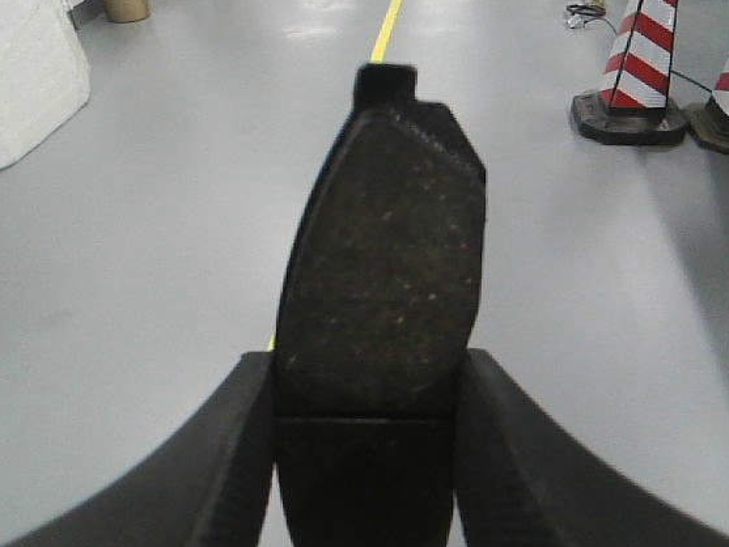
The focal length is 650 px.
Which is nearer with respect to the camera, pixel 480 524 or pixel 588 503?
pixel 588 503

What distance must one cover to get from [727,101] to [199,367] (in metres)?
1.984

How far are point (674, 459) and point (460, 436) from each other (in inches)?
53.58

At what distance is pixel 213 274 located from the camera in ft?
5.853

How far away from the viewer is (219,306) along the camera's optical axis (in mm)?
1678

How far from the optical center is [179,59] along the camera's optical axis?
10.274 ft

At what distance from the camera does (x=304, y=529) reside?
13.8cm

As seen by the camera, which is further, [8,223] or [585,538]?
[8,223]

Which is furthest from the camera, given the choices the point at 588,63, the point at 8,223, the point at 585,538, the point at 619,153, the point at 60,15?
the point at 588,63

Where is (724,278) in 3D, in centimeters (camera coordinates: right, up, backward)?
(94.9, -1.1, -172.0)

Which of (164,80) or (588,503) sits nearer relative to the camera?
(588,503)

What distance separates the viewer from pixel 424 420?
5.01 inches

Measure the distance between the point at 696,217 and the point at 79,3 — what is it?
325.7 centimetres

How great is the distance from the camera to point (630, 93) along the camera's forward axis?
2267 mm

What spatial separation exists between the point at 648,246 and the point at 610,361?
496 millimetres

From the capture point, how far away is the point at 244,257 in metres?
1.836

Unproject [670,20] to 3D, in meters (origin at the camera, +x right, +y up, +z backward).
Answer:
(1.019, 0.845, -2.122)

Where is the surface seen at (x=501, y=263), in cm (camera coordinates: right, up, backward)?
(38.2, 2.8, -179.7)

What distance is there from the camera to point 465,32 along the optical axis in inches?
128.89

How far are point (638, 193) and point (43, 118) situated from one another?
85.26 inches

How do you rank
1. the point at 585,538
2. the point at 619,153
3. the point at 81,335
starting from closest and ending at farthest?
the point at 585,538, the point at 81,335, the point at 619,153

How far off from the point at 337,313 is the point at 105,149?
2523 mm

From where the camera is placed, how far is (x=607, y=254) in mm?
1813
